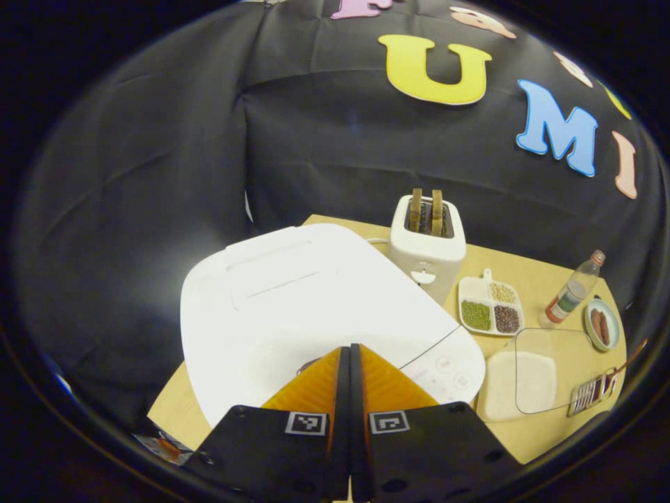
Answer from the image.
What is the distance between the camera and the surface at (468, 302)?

0.445 metres

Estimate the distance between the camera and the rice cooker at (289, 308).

0.223 metres

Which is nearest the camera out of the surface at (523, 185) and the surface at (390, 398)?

the surface at (390, 398)

